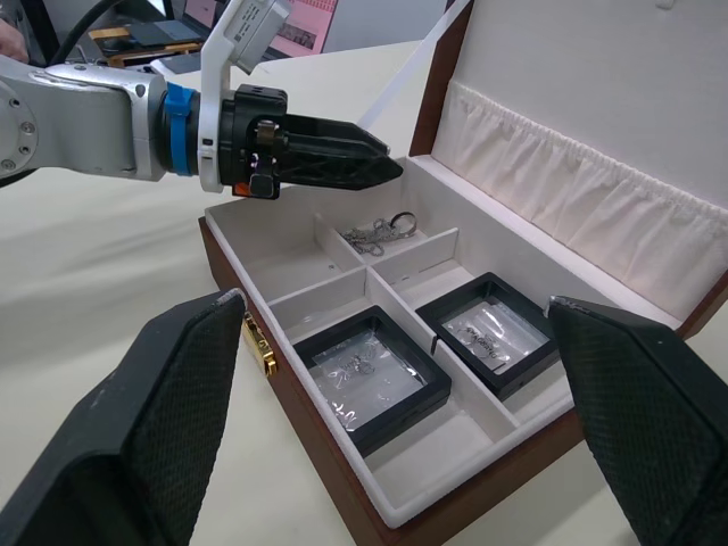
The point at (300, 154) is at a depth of 26.1cm.
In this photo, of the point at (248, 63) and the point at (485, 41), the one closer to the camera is the point at (248, 63).
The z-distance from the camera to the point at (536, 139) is 27.7cm.
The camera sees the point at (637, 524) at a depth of 7.2cm.
